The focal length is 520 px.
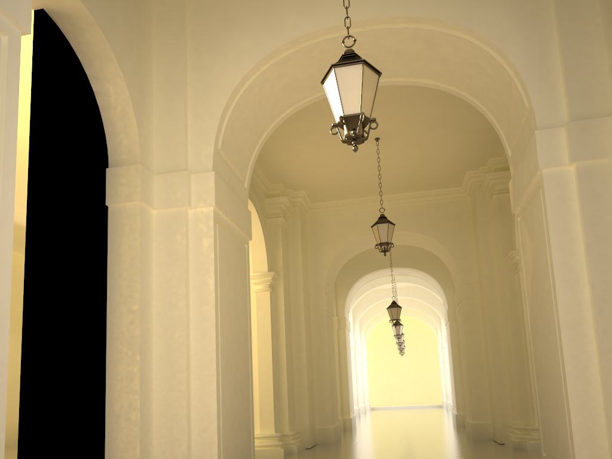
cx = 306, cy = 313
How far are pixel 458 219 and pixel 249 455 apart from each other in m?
9.71

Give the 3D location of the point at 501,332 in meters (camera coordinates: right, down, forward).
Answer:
(4.65, 0.47, 12.43)

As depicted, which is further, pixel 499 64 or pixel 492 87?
pixel 492 87

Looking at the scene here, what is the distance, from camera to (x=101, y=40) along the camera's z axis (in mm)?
5373

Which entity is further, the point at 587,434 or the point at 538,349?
the point at 538,349

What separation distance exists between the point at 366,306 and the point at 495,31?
22292 mm

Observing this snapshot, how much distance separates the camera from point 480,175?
12.9 metres

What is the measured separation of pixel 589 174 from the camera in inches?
206

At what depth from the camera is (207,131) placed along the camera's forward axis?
624 cm

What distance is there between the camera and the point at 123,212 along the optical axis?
5.85 m

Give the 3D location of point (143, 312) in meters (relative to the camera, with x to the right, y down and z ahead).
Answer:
(-1.78, -0.01, 5.71)

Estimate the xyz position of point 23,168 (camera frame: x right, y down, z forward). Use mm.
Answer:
(-6416, -3289, 11891)

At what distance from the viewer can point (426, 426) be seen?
60.6ft

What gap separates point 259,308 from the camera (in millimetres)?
12504

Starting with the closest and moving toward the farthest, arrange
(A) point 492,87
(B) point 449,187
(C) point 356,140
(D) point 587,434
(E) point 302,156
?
1. (C) point 356,140
2. (D) point 587,434
3. (A) point 492,87
4. (E) point 302,156
5. (B) point 449,187

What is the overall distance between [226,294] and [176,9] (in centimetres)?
358

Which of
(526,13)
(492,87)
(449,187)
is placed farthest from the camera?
(449,187)

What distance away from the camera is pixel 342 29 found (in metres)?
6.20

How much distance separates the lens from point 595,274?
5.10 m

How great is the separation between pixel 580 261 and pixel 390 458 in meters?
6.43

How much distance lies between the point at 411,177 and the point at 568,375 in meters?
8.95

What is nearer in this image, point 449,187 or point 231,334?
point 231,334

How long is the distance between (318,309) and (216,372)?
867 centimetres
